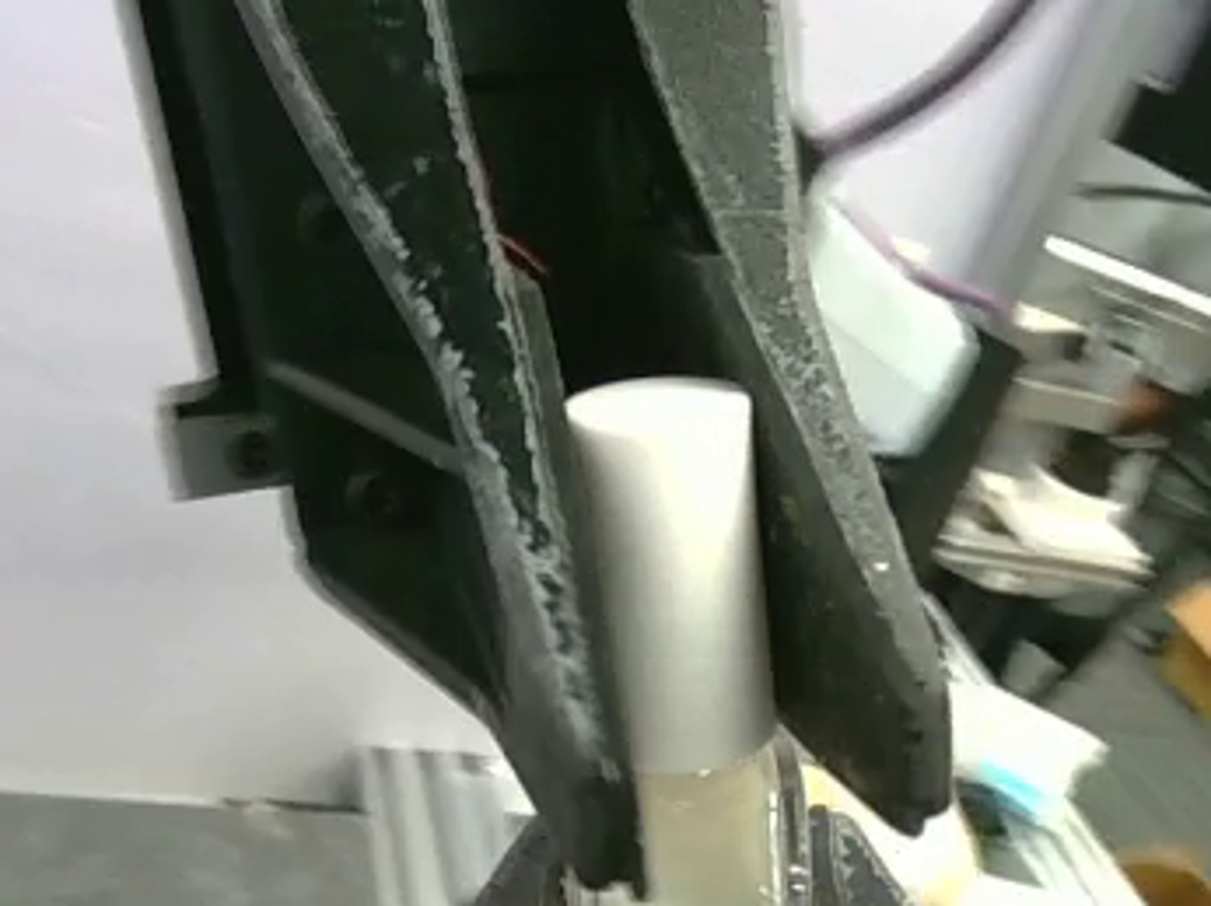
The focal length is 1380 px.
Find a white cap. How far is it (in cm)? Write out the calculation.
Position in the image: (666, 446)
Edges: (654, 379), (723, 765)
Size in pixels = sqrt((723 - 654)**2 + (765 - 379)**2) = 392 px
Physical size ~ 3.2 cm
Distance from the camera = focal length * physical size / size in pixels = 1380 * 3.2 / 392 = 11.3 cm
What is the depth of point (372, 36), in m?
0.115
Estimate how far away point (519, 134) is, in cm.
13.1
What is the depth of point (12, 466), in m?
0.721
